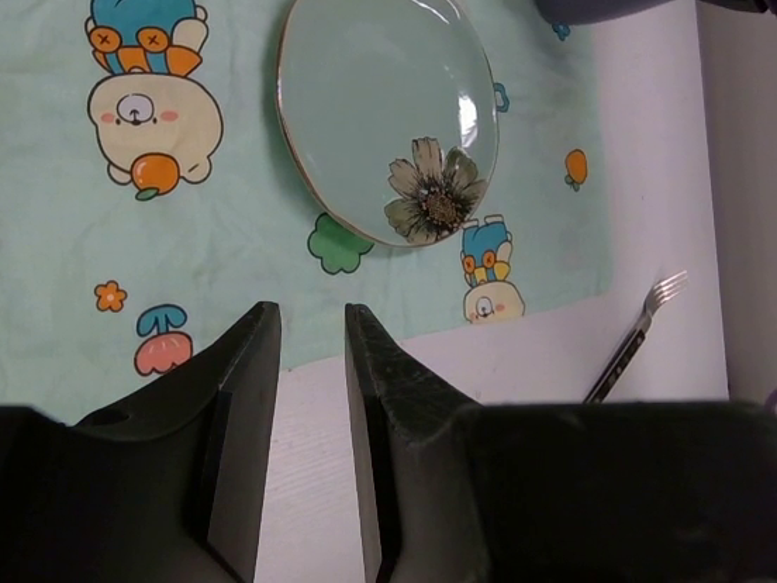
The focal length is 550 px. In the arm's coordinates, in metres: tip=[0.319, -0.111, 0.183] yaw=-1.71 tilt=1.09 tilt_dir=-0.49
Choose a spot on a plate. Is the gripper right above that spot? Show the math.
Plate: pixel (387, 90)
Going straight down, the gripper lands at: (141, 308)
Error right in the image ≈ 0.164 m
Error up in the image ≈ 0.152 m
Image right, in the arm's axes = (cos(yaw), sin(yaw)) = (cos(-1.71), sin(-1.71)) = (-0.139, -0.990)
Image up, in the arm's axes = (-sin(yaw), cos(yaw)) = (0.990, -0.139)
Move = error right × image right + error up × image up = 0.164 × (-0.139, -0.990) + 0.152 × (0.990, -0.139) = (0.128, -0.183) m
New position = tip + move = (0.319, -0.111) + (0.128, -0.183) = (0.447, -0.294) m
Distance to move = √(0.128² + (-0.183)²) = 0.223 m
Lined up (within 0.02 m)? 0.223 ≥ 0.02, so no
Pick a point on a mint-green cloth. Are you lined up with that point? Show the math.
Mint-green cloth: pixel (34, 231)
Going straight down, the gripper lands at: (141, 308)
Error right in the image ≈ -0.053 m
Error up in the image ≈ 0.037 m
Image right, in the arm's axes = (cos(yaw), sin(yaw)) = (cos(-1.71), sin(-1.71)) = (-0.139, -0.990)
Image up, in the arm's axes = (-sin(yaw), cos(yaw)) = (0.990, -0.139)
Move = error right × image right + error up × image up = -0.053 × (-0.139, -0.990) + 0.037 × (0.990, -0.139) = (0.044, 0.047) m
New position = tip + move = (0.319, -0.111) + (0.044, 0.047) = (0.363, -0.064) m
Distance to move = √(0.044² + 0.047²) = 0.064 m
Lined up (within 0.02 m)? 0.064 ≥ 0.02, so no
